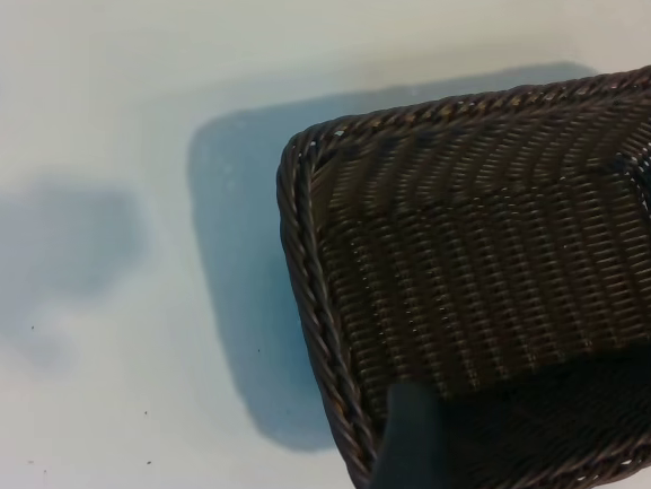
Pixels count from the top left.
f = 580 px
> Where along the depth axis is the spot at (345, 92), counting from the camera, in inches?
11.6 inches
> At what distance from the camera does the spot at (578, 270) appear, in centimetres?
28.9 centimetres
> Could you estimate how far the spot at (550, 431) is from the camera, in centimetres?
24.7 centimetres
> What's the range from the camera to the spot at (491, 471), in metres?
0.229 metres
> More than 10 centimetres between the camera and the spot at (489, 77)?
yes
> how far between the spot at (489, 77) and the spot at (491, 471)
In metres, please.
0.199 metres
